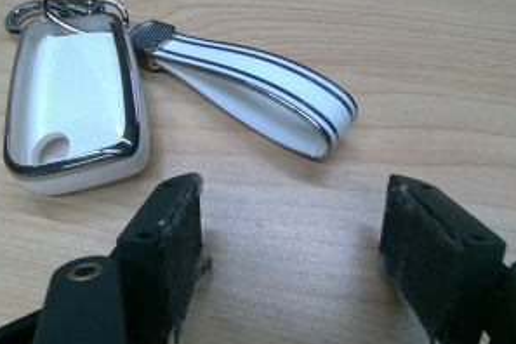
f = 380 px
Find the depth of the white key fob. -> 0.12 m
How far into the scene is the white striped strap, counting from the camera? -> 0.12 m
